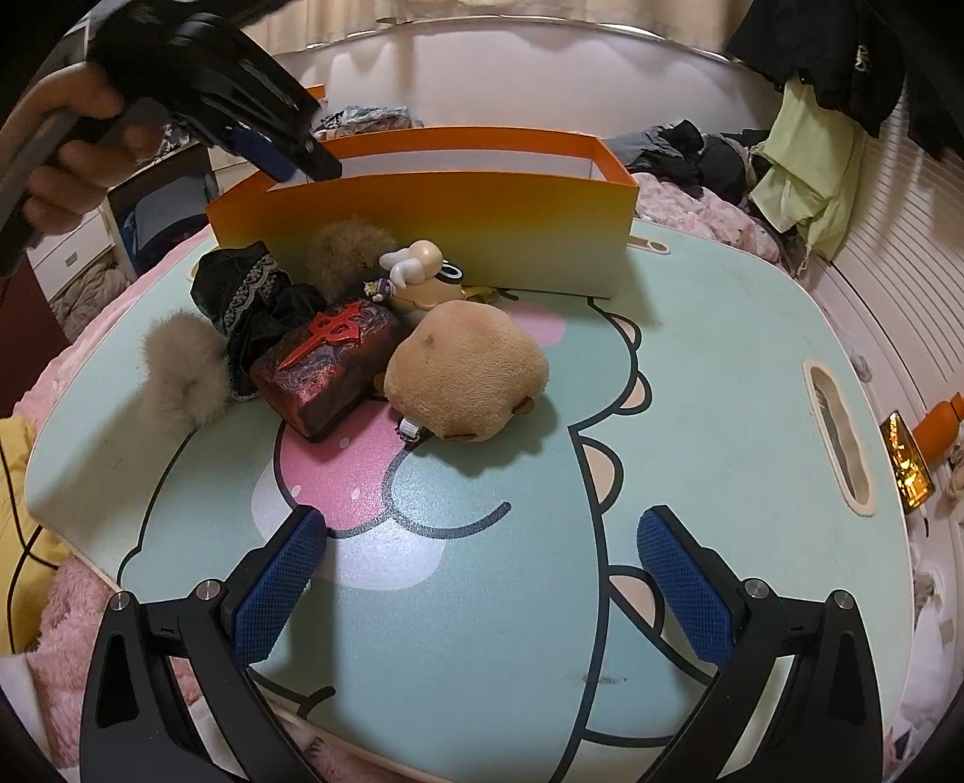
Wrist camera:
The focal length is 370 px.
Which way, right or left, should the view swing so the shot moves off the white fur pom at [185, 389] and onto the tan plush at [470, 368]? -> right
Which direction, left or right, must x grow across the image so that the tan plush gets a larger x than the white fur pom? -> right
